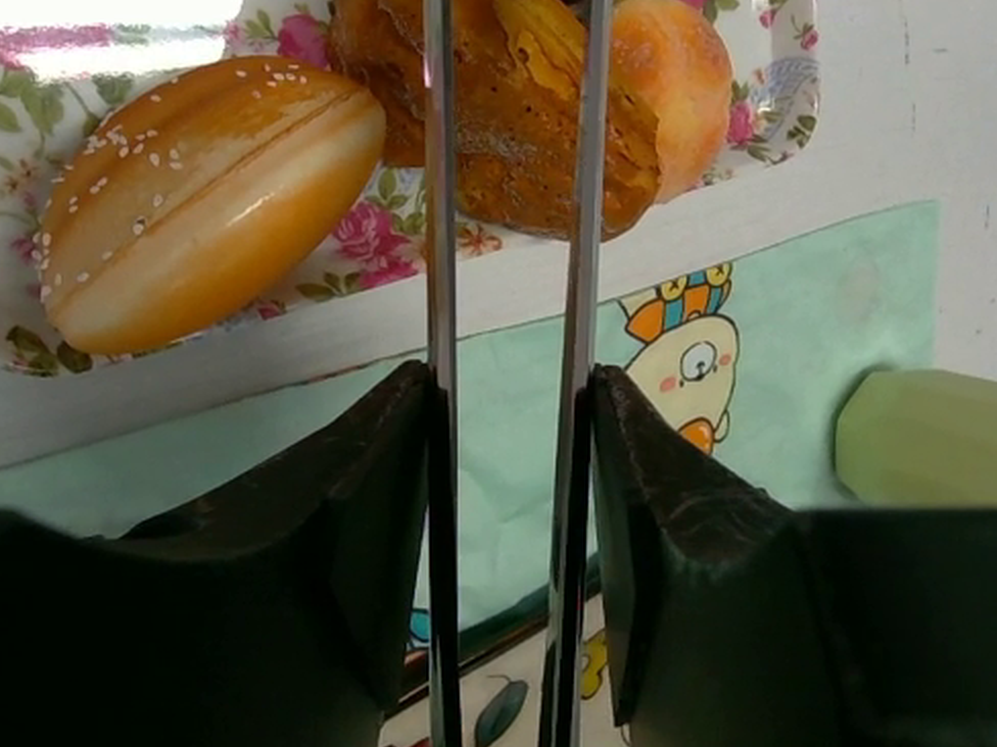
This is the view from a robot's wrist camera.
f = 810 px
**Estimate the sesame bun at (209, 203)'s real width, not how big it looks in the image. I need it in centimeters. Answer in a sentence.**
Width-wise, the sesame bun at (209, 203) comes in at 4.6 cm.

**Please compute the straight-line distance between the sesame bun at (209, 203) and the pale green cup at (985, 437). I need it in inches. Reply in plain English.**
Straight-line distance, the sesame bun at (209, 203) to the pale green cup at (985, 437): 12.5 in.

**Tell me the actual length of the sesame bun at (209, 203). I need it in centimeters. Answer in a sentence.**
From one end to the other, the sesame bun at (209, 203) is roughly 7.8 cm.

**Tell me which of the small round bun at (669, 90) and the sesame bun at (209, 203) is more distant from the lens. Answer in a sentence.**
Of the small round bun at (669, 90) and the sesame bun at (209, 203), the one with the larger depth is the small round bun.

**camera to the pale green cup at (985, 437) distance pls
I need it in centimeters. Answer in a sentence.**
The distance between the lens and the pale green cup at (985, 437) is 33.3 cm.

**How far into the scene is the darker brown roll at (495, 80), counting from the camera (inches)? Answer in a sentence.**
The darker brown roll at (495, 80) lies at roughly 7.5 in from the camera.

